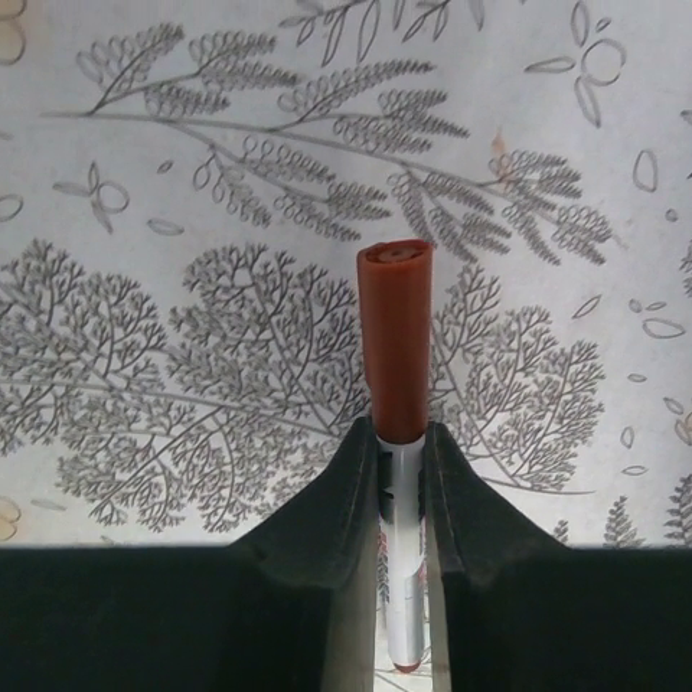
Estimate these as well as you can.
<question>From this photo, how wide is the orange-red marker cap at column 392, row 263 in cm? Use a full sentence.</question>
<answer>To fit around the orange-red marker cap at column 392, row 263, the fingers should spread 1.2 centimeters.</answer>
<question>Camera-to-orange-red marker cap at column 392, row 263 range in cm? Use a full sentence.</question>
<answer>Looking through the camera, the orange-red marker cap at column 392, row 263 is about 9.7 centimeters away.</answer>
